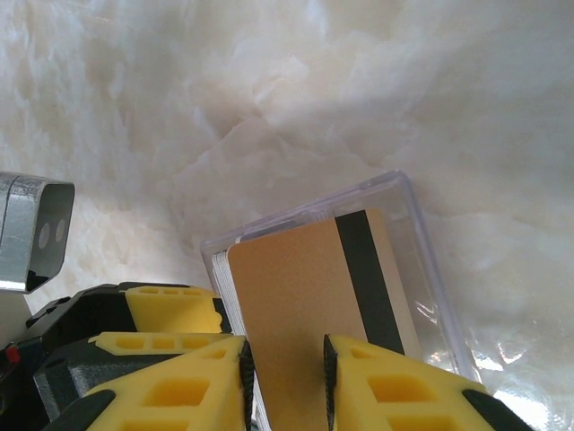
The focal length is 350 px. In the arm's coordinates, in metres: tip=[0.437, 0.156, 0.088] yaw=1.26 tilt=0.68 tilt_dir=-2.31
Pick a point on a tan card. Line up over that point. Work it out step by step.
Tan card: at (296, 304)
Going straight down, the gripper lands at: (289, 352)
Error right in the image ≈ 0.000 m
Error up in the image ≈ 0.013 m
Image right, in the arm's axes = (cos(yaw), sin(yaw)) = (cos(1.26), sin(1.26)) = (0.306, 0.952)
Image up, in the arm's axes = (-sin(yaw), cos(yaw)) = (-0.952, 0.306)
Move = error right · image right + error up · image up = 0.000 · (0.306, 0.952) + 0.013 · (-0.952, 0.306) = (-0.012, 0.004) m
Target = tip + move = (0.437, 0.156) + (-0.012, 0.004) = (0.425, 0.160) m
Length of the move = √((-0.012)² + 0.004²) = 0.013 m
Lined up already (within 0.02 m)? 0.013 < 0.02, so yes
